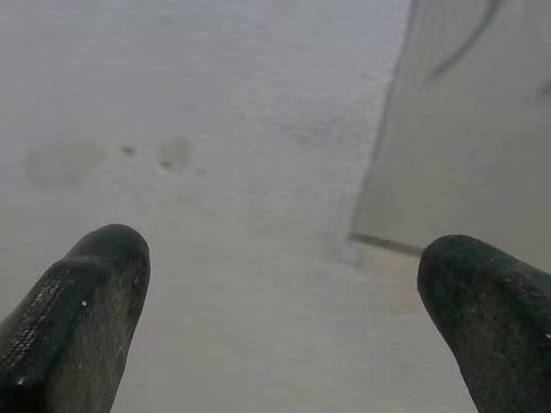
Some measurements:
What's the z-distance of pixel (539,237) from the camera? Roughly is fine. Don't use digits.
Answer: Twenty-nine centimetres.
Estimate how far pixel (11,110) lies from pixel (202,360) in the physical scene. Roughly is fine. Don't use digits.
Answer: Twenty-five centimetres.
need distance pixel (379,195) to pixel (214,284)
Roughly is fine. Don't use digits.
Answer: Fourteen centimetres.
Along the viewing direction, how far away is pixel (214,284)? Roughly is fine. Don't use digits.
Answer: Thirty-four centimetres.
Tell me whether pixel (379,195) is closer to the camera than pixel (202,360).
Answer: Yes.
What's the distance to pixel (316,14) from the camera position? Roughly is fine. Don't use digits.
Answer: Twenty-eight centimetres.
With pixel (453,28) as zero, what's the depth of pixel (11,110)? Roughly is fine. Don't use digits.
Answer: Seven centimetres.
